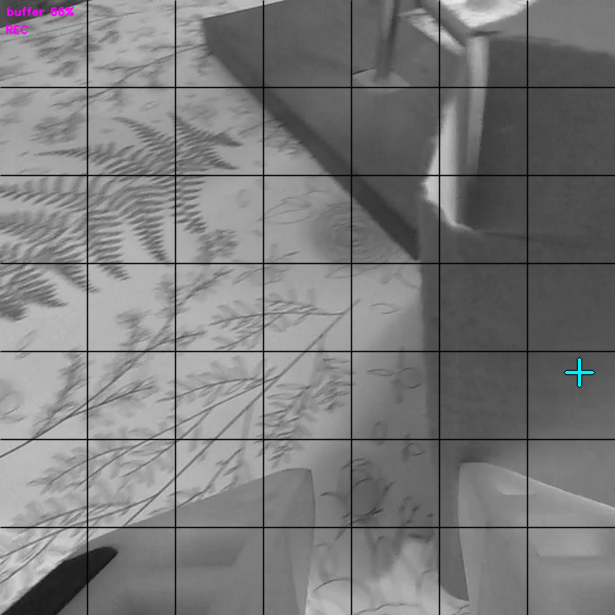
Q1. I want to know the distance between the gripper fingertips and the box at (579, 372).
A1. 43 mm

